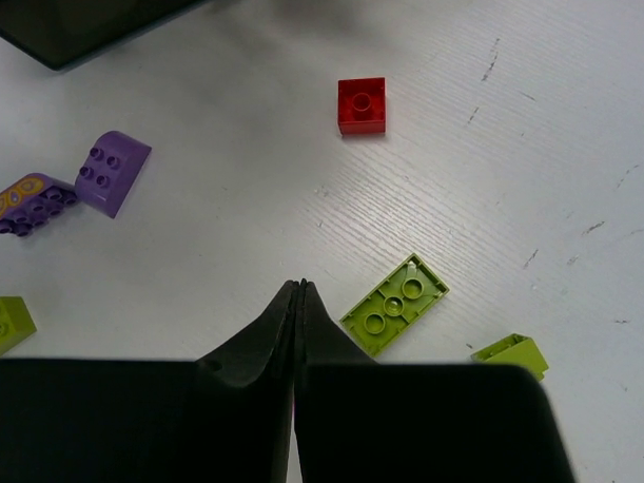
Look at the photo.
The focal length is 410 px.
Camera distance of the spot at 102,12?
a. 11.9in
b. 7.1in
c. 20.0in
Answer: a
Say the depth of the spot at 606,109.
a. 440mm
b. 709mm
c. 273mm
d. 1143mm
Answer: c
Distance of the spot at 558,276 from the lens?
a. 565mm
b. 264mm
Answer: b
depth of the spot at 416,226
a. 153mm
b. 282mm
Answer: b
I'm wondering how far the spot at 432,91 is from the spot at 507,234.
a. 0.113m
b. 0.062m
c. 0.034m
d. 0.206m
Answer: a
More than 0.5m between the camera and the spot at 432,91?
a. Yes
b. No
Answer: b
